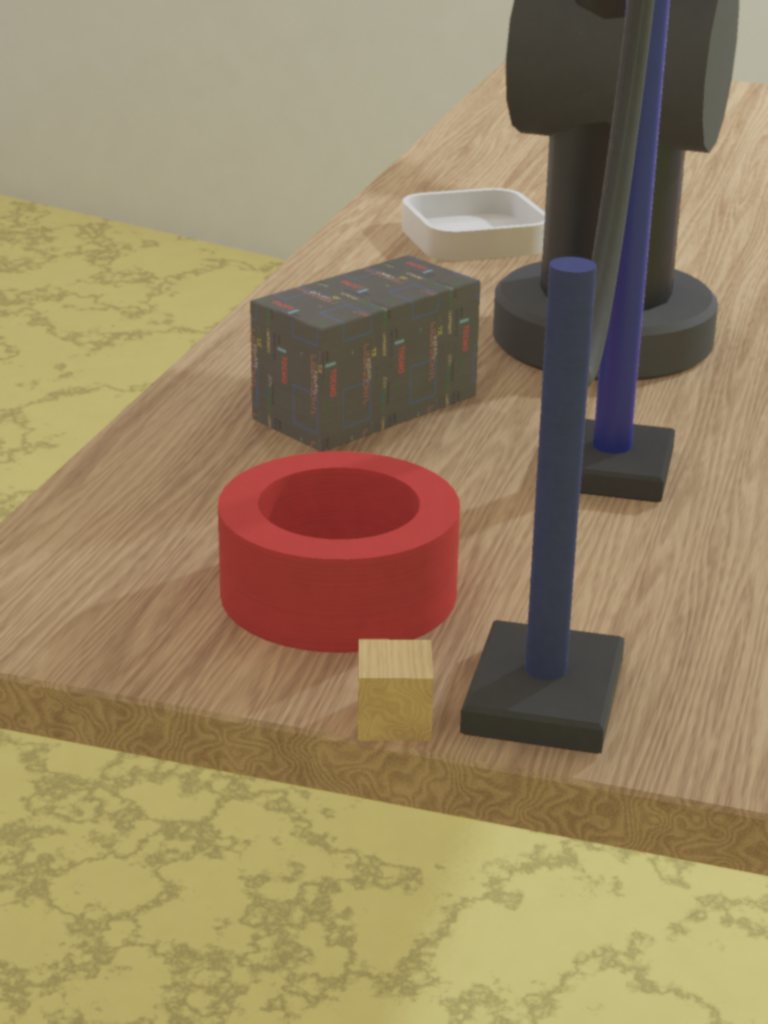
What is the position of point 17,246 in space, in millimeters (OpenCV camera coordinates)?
(-842, -610, 4146)

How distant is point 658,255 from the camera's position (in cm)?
110.9

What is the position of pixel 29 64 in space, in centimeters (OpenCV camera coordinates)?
(-84.3, -106.4, 429.0)

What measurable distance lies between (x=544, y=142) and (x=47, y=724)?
0.952 metres

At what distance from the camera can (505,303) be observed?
44.61 inches

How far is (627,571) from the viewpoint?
35.02 inches

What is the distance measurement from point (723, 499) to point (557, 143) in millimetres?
264

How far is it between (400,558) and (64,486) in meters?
0.243

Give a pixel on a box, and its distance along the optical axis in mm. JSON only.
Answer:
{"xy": [363, 350], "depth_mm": 1002}

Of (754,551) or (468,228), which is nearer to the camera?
(754,551)

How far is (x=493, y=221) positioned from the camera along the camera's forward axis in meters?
1.382

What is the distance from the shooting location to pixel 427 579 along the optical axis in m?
0.819

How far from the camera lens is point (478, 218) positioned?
1.388m

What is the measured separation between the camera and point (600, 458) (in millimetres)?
972

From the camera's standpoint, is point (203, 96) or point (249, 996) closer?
point (249, 996)

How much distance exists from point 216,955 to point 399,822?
320mm

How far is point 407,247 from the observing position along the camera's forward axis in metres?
1.332

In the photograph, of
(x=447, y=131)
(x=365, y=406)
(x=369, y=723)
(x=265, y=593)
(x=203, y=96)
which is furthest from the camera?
(x=203, y=96)
